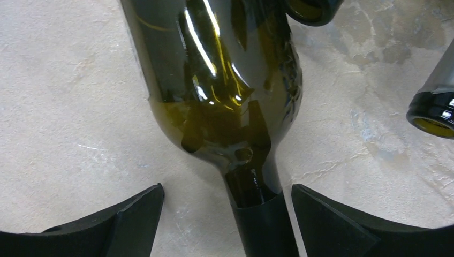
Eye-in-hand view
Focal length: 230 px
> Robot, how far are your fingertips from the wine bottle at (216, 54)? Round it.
3 inches.
